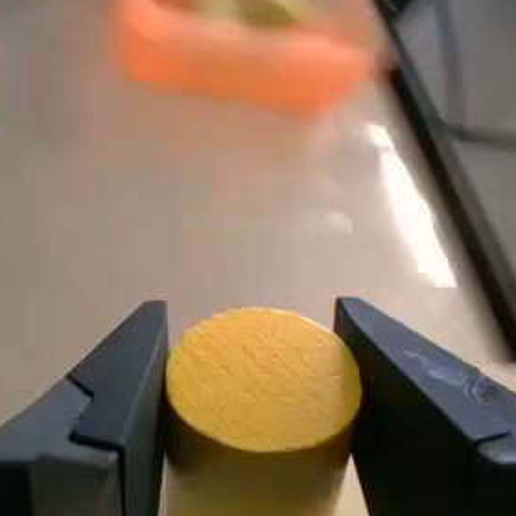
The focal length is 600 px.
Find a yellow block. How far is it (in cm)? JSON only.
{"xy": [262, 373], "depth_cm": 8.7}
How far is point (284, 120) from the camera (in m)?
0.43
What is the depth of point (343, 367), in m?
0.09
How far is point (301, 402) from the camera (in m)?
0.08
